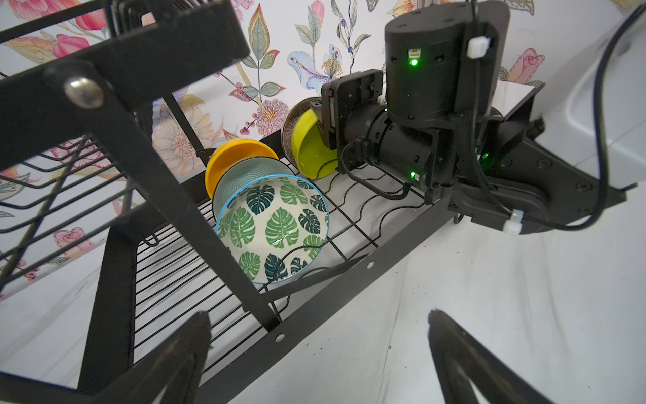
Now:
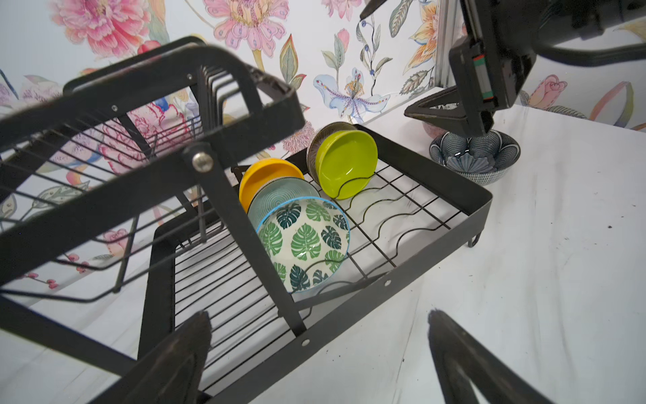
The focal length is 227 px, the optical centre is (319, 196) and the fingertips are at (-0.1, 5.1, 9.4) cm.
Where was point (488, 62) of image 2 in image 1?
out of view
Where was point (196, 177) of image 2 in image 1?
[80, 117]
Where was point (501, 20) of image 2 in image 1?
out of view
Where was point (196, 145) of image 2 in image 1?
[67, 64]
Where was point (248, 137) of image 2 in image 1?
[163, 64]
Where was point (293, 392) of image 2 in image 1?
[272, 391]
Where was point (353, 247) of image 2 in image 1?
[334, 231]
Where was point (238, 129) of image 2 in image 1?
[140, 46]
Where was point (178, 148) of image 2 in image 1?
[38, 68]
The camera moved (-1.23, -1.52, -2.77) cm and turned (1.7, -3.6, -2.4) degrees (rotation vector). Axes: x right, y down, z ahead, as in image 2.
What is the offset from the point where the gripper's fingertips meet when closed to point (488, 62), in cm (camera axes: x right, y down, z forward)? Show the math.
Match in image 1: out of view, so can't triangulate
Depth by eye ≈ 14.6 cm
Right of the camera ≈ 10.9 cm
Down from the camera ≈ -8.1 cm
Offset = (right, down, depth) - fingertips = (10.9, -8.1, 14.6) - (-0.1, 5.1, 9.4) = (11.0, -13.2, 5.2) cm
Between the fingers? no
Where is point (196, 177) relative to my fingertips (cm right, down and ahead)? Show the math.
Match in image 1: (80, 117)
Lens distortion: small
Corrected for the turn = (80, 117) rotated by (-1.7, 3.6, 2.4) degrees = (113, 120)
Disparity in x = 113 - 196 = -83 px
Pixels from centre = 113 - 319 = -206 px
Depth = (focal length × move right - pixels from centre × move ahead) / disparity = (227 × (-1.23) - (-206) × (-2.77)) / (-83) = (-279.21 - 570.62) / (-83) = -849.83 / (-83) = 10.2 cm
Right of the camera = (x - centre x) × depth / focal length = (196 - 319) × 10.2 / 227 = -5.5 cm
Down from the camera = (y - centre y) × depth / focal length = (177 - 196) × 10.2 / 227 = -0.9 cm
Offset = (right, down, depth) - fingertips = (-5.5, -0.9, 10.2) - (-0.1, 5.1, 9.4) = (-5.4, -6.0, 0.8) cm
Between the fingers? no
